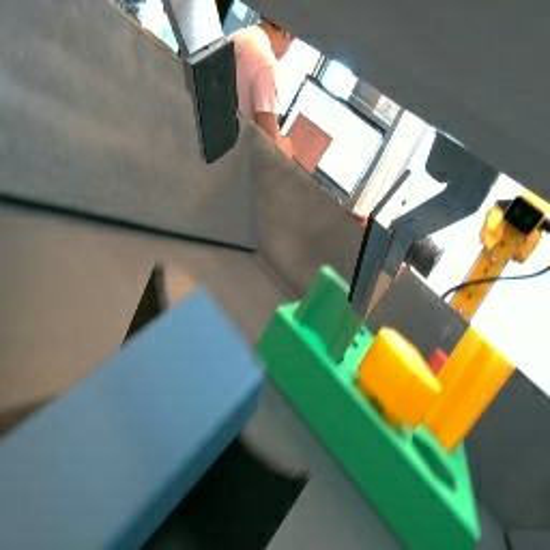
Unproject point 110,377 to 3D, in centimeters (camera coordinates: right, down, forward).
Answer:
(-6.5, 3.1, 13.6)

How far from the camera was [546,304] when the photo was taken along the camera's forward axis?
7.004 ft

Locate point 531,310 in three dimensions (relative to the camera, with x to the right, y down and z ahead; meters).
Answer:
(1.716, 0.174, 2.167)

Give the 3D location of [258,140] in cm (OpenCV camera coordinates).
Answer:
(-2.0, -20.5, 68.2)

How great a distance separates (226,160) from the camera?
0.591 m

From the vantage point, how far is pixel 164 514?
0.439 ft

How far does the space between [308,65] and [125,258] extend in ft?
11.569

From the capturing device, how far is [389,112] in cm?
325.3

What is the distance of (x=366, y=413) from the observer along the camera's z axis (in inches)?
12.25

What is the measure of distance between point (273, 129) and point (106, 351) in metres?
1.574

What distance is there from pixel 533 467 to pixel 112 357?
1.826ft

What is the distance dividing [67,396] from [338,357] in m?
0.262

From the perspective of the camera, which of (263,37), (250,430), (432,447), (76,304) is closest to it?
(76,304)

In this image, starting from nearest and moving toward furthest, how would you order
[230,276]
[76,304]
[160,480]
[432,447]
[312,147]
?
[160,480]
[76,304]
[432,447]
[230,276]
[312,147]

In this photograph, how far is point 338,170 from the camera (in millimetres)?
2459

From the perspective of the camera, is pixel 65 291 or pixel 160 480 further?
pixel 65 291

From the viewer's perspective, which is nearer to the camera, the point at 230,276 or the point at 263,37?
the point at 230,276

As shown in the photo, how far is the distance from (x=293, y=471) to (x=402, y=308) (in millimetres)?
447

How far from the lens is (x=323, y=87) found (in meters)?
2.556

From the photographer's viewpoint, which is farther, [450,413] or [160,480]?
[450,413]

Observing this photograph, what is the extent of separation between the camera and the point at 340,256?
0.594 meters

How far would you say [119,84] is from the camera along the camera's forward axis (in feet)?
1.299

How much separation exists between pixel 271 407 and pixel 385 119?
133.78 inches
